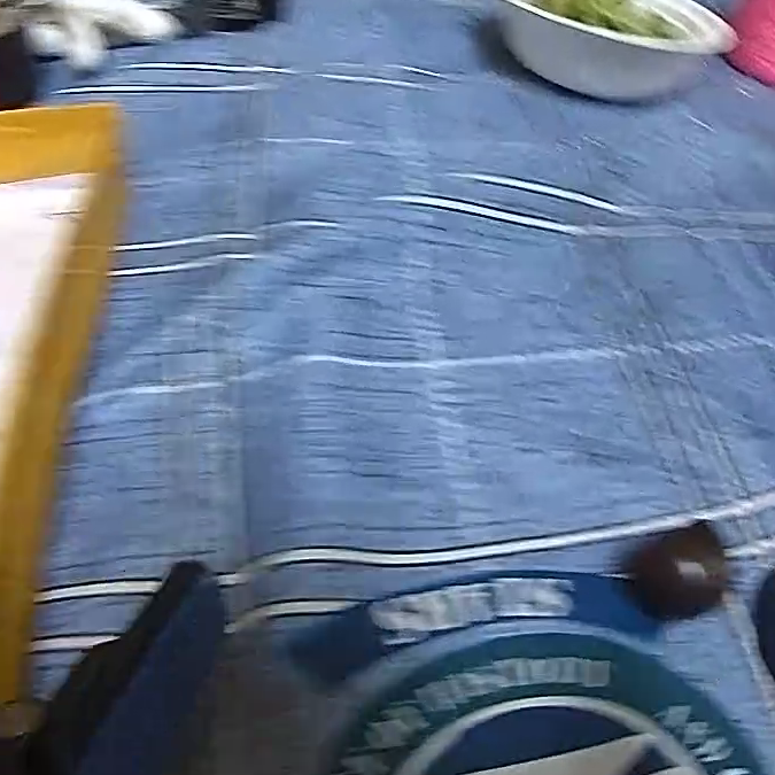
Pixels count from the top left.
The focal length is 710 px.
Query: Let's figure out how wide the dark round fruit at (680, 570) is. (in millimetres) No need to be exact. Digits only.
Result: 27
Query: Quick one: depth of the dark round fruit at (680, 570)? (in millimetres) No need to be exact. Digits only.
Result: 173
